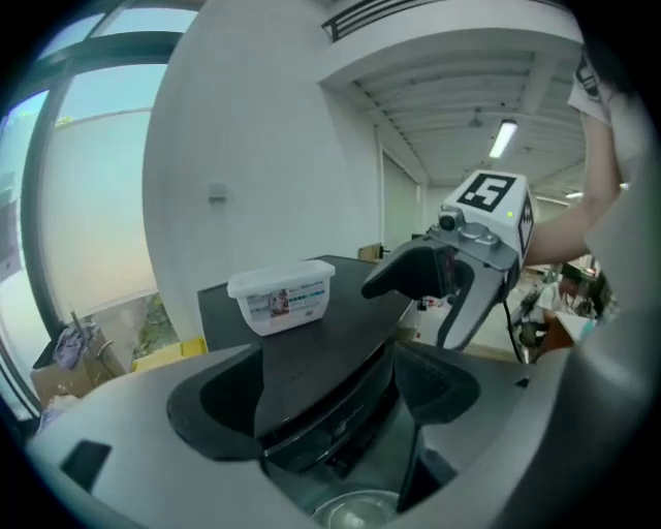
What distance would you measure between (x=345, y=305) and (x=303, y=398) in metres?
0.20

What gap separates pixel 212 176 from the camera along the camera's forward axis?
610 mm

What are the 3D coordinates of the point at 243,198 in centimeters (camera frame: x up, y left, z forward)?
(39.5, 47.9, 76.3)

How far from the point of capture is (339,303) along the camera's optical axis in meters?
0.33

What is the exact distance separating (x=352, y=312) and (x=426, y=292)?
0.501ft

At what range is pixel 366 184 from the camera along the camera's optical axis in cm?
168.1

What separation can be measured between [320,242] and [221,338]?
1.12 m

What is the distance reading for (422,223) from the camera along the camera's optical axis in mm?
3964

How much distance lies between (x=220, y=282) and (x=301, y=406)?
0.84m

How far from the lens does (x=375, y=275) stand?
7.08 inches

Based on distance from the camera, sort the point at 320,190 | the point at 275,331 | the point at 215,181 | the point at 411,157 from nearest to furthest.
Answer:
the point at 275,331
the point at 215,181
the point at 320,190
the point at 411,157

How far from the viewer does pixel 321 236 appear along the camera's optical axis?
4.207 feet

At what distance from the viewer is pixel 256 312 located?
0.21 m

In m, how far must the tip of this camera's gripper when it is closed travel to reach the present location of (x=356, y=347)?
0.12

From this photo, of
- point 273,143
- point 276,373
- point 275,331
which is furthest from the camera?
point 273,143

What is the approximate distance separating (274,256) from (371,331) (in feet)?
2.88

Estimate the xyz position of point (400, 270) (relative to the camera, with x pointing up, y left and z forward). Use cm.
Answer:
(-0.1, -8.6, 17.8)

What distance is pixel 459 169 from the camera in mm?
2737

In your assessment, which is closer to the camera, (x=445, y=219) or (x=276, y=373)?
(x=445, y=219)

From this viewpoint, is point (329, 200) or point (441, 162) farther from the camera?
point (441, 162)

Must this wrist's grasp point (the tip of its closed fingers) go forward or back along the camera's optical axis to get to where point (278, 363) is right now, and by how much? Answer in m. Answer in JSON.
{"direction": "forward", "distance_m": 0.077}

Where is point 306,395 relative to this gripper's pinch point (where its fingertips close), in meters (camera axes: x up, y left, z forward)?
(-0.086, 0.033, 0.033)

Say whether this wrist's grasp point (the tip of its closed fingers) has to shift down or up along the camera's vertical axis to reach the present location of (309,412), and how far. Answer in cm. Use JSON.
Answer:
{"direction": "down", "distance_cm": 9.7}

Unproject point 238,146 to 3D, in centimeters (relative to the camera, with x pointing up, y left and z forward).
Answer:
(68.7, 50.5, 65.7)

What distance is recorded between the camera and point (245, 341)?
22.5 cm

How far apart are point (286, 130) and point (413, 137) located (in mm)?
2661

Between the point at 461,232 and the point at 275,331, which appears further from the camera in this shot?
the point at 275,331
